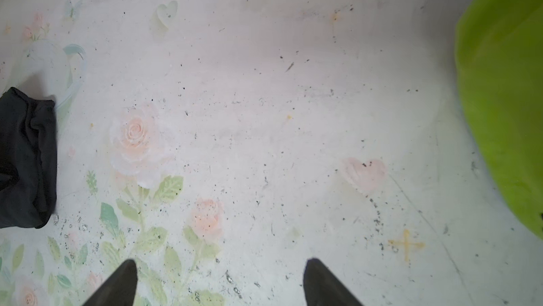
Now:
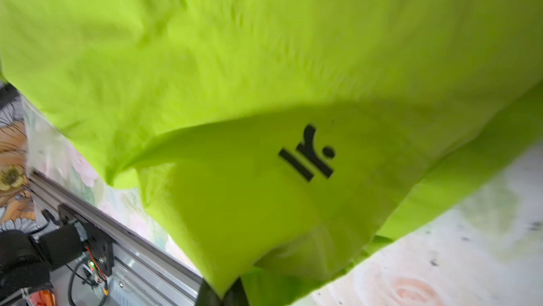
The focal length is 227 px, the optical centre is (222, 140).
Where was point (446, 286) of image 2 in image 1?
out of view
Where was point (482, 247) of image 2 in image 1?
out of view
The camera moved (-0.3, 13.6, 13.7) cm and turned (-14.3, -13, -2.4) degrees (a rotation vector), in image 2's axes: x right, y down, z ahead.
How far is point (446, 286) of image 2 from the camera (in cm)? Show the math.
In image 1: out of view, so can't triangulate
Estimated depth ≈ 13.6 cm
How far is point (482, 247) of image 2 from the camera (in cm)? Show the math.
In image 1: out of view, so can't triangulate
Estimated depth ≈ 12.4 cm
